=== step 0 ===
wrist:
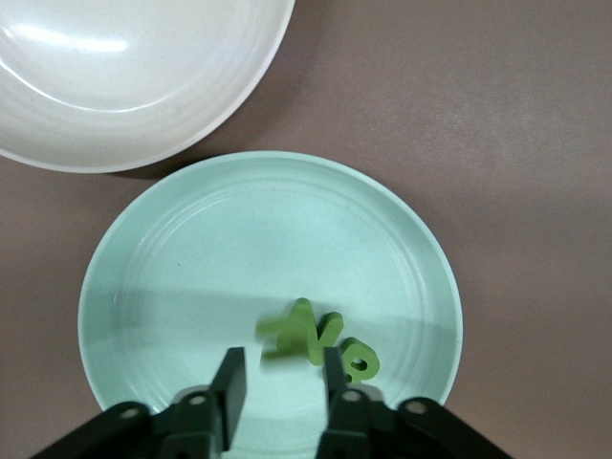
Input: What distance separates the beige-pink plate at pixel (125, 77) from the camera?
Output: 7.4 inches
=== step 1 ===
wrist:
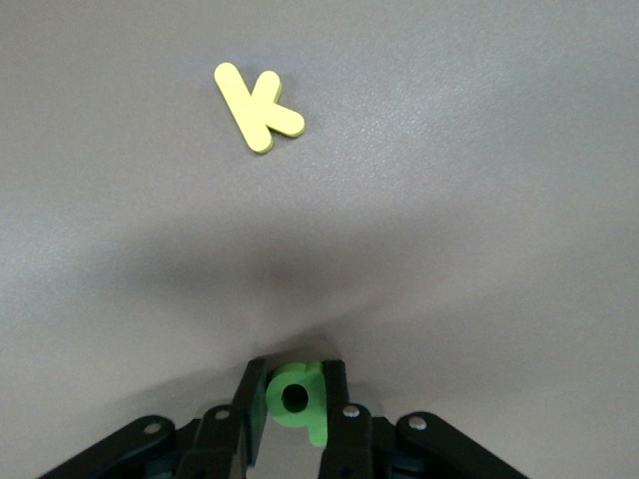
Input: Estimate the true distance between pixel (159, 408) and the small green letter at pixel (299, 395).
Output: 2.3 inches
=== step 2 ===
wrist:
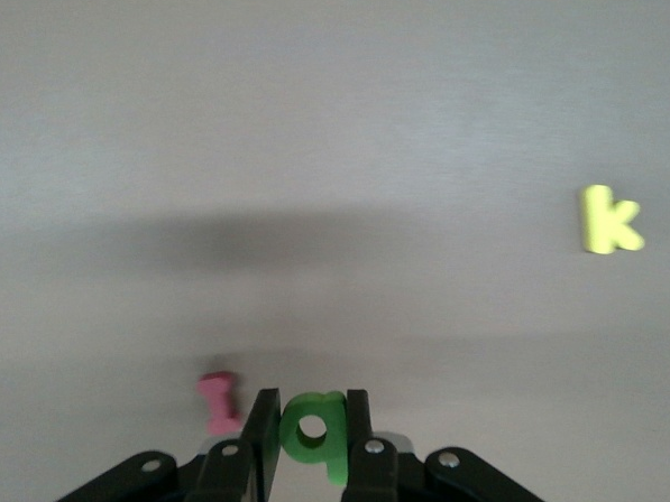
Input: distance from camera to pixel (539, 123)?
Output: 8.1 inches
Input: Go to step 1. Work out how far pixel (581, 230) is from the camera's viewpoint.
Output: 5.9 inches
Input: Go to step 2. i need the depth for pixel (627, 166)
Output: 8.1 inches
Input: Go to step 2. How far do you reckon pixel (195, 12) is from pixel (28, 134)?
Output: 4.2 inches
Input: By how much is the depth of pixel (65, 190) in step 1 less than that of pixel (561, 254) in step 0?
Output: 2.6 inches
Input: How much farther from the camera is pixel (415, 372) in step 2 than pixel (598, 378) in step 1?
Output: 2.8 inches
